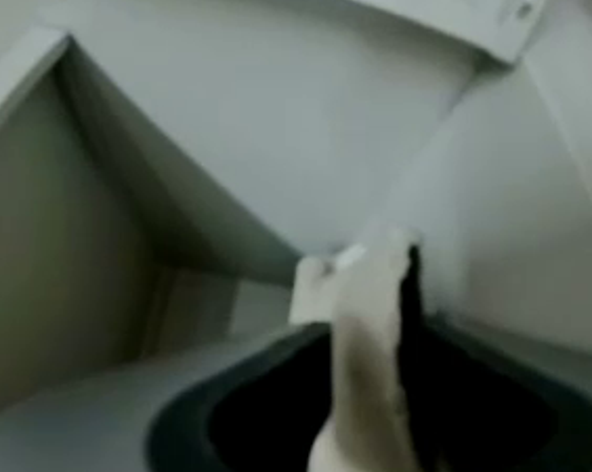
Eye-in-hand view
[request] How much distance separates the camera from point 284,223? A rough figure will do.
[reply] I'd estimate 9in.
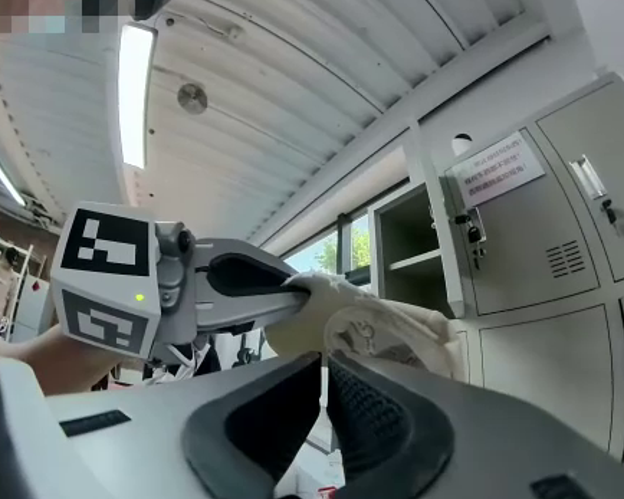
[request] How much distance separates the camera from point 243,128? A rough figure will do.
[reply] I'd estimate 65in.
